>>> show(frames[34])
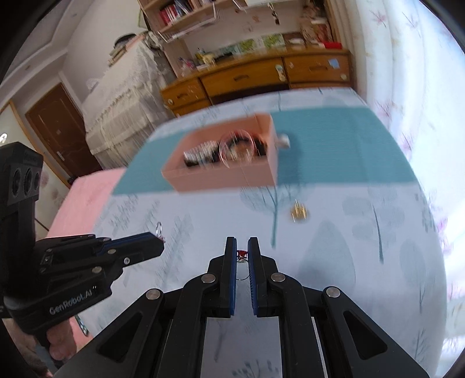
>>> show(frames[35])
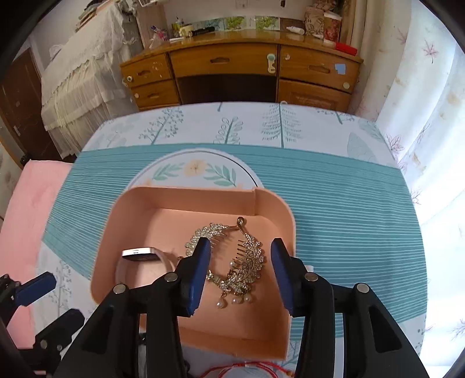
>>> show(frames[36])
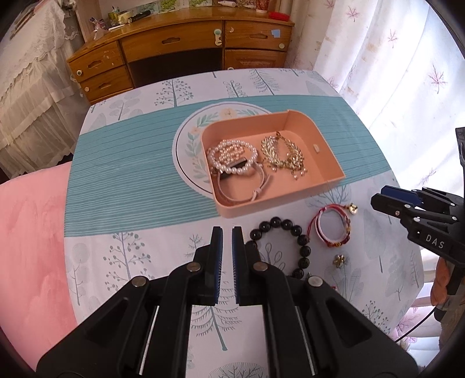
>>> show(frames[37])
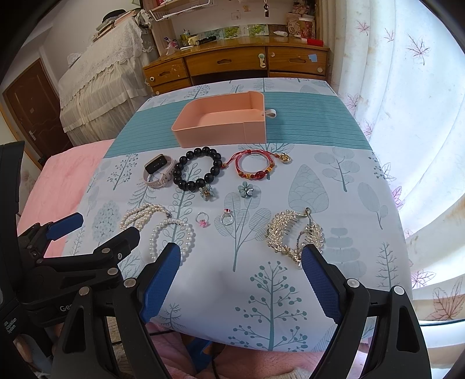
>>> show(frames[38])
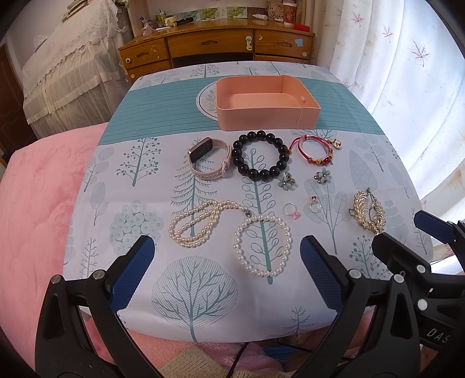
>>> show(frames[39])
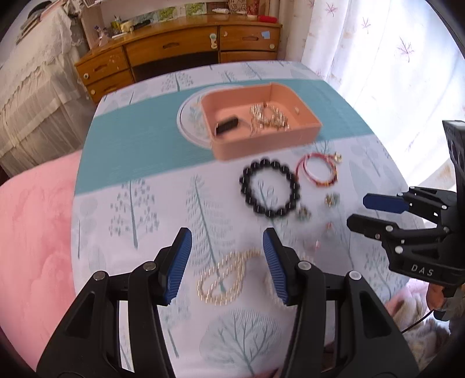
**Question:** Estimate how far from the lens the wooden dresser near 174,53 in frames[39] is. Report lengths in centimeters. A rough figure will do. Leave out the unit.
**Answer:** 73

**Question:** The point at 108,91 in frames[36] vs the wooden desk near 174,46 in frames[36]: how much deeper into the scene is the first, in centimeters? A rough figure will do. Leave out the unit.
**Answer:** 11

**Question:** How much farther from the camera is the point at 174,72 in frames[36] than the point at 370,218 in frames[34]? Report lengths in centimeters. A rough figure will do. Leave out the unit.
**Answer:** 62

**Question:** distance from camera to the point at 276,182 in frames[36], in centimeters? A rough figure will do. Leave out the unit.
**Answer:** 25

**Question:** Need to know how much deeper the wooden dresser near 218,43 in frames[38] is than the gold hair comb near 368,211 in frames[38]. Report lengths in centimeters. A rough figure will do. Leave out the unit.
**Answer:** 57

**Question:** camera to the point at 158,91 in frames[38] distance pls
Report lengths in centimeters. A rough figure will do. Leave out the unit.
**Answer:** 41

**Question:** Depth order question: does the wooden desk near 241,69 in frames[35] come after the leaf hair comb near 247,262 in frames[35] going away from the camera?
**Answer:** yes

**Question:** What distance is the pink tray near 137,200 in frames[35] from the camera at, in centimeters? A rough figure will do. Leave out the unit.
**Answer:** 17

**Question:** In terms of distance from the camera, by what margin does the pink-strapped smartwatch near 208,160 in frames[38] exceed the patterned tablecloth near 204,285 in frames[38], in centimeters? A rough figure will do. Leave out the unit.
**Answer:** 9

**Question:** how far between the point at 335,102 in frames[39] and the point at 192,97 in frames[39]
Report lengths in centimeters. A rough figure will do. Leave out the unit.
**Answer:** 36

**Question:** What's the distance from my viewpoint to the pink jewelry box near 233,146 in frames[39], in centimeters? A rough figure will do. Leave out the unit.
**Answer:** 24

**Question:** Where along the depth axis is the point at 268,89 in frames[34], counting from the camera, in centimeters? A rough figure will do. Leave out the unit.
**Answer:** 82

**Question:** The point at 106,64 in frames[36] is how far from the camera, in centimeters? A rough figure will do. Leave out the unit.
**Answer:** 60

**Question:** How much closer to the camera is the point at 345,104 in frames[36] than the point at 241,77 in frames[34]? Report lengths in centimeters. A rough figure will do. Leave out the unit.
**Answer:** 44

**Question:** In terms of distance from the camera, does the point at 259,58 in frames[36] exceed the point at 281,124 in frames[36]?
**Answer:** yes

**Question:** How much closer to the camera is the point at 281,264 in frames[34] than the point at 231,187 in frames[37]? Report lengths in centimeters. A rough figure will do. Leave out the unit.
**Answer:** 10

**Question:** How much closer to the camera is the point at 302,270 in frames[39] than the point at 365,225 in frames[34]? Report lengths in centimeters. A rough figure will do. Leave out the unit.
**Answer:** 9

